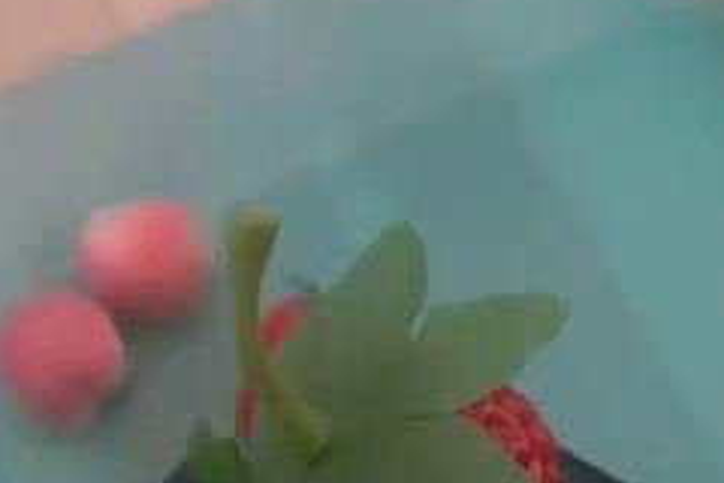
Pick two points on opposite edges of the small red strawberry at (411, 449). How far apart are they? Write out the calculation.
Actual span: about 3.2 cm
Edge pixels: (240, 416), (557, 477)
Span in the image = sqrt((557 - 240)^2 + (477 - 416)^2) = 323 px
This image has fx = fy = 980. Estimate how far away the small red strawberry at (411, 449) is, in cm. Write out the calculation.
Depth = focal length * actual span / span in the image = 980 * 3.2 / 323 = 9.7 cm
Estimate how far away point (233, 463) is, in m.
0.10
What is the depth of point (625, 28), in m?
0.29
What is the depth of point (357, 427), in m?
0.09
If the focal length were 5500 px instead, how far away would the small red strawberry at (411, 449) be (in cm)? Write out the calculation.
Depth = focal length * actual span / span in the image = 5500 * 3.2 / 323 = 54.5 cm
